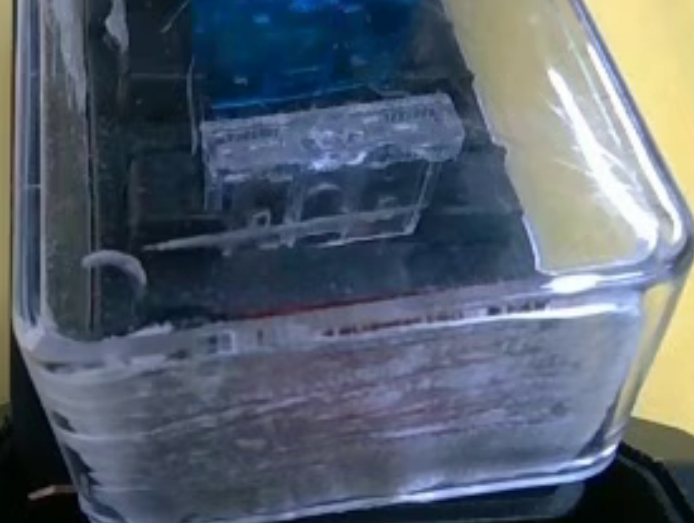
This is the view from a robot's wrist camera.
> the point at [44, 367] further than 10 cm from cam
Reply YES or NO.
NO
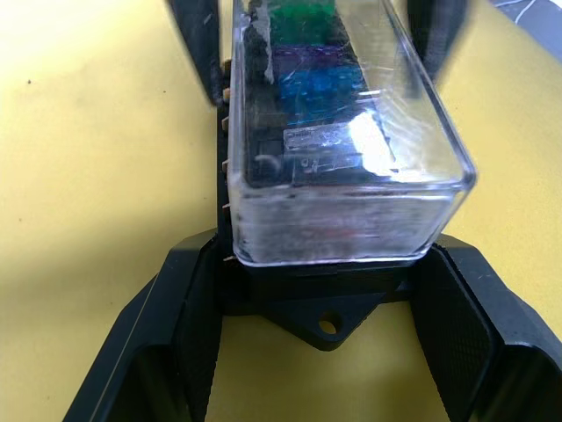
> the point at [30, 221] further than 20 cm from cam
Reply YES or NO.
NO
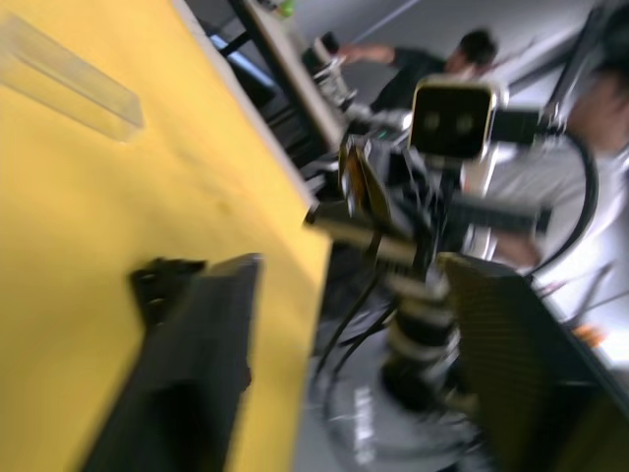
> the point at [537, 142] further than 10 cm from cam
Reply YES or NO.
YES
